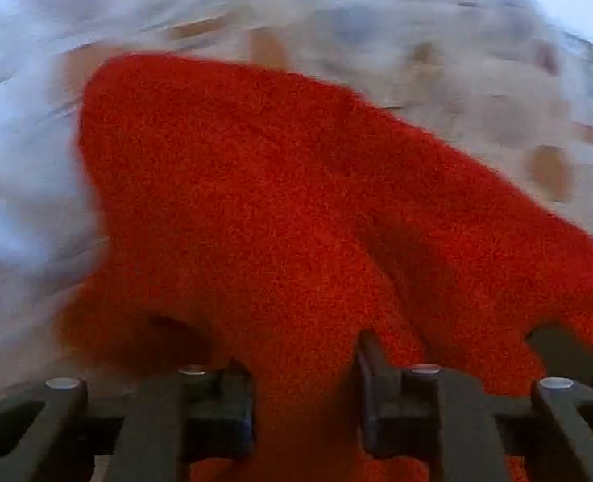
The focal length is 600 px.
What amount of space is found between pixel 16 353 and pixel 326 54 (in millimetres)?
338

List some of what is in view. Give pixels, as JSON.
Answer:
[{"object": "red garment", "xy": [304, 208]}]

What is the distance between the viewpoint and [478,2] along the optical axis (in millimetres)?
551

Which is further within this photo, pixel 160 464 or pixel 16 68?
pixel 16 68

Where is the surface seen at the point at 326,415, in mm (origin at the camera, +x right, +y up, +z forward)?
(6, -38, 129)

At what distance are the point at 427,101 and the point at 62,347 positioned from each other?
37.9 centimetres

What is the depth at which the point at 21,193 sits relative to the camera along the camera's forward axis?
0.255 metres

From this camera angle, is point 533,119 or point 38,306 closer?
point 38,306

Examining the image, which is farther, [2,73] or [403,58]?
[403,58]

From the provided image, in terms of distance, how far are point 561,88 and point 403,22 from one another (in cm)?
23.4

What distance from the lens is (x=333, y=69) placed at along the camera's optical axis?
456 millimetres

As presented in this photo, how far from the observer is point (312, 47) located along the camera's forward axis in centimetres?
45.1

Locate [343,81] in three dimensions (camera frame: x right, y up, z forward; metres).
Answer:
(0.036, 0.124, 0.456)

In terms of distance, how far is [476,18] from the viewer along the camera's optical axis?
21.35 inches

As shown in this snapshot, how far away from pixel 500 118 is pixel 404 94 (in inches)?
4.27

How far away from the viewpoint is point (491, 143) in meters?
0.517

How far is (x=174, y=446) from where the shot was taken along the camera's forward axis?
8.0 centimetres

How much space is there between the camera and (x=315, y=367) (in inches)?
5.10
